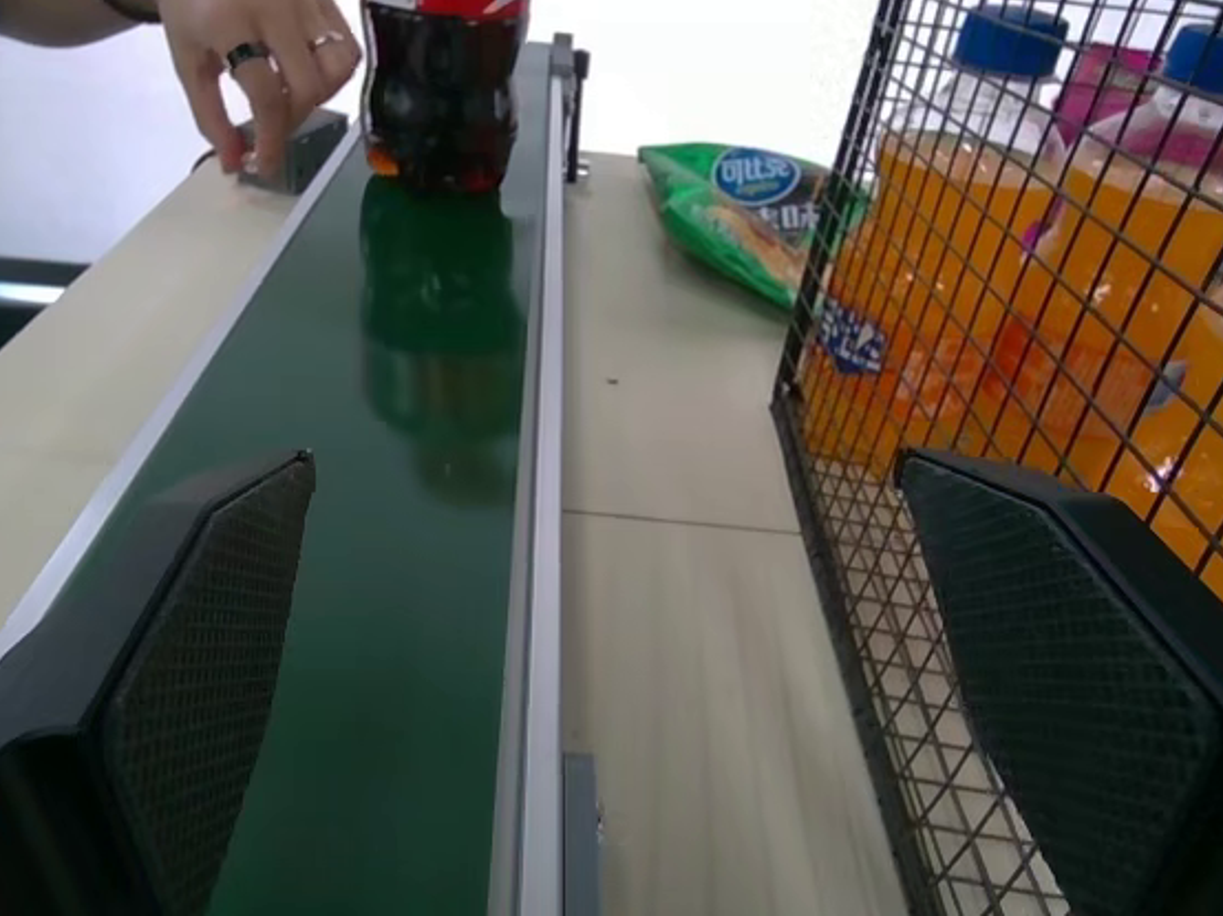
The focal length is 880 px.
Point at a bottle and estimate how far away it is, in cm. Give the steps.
Position in the image: (451, 23)
Opposite edges: (365, 24), (526, 24)
Span in pixels = 526 − 365 = 161 px
True span ≈ 5.7 cm
Depth = focal length × true span ÷ span in pixels = 880 × 5.7 ÷ 161 = 31.2 cm
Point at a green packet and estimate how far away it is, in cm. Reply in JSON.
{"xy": [749, 212], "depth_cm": 47.1}
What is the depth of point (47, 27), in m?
0.50
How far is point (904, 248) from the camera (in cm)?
26.2
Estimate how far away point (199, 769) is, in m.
0.07
